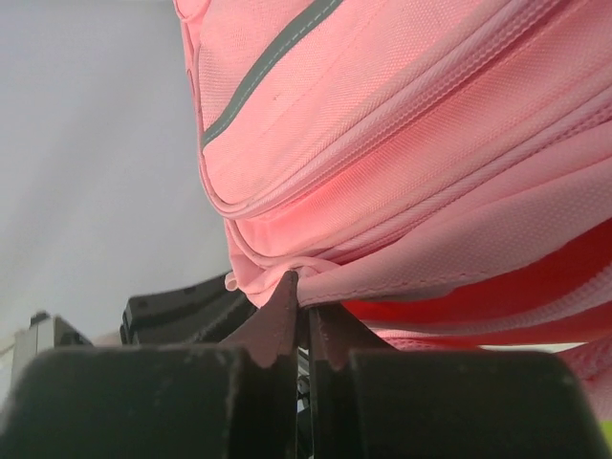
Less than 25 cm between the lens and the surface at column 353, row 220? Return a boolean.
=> True
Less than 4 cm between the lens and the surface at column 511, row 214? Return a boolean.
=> False
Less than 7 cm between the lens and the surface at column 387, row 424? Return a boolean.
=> True
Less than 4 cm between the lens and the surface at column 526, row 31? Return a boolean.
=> False
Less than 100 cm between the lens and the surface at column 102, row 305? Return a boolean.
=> True
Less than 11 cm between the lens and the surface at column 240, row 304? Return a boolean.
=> False
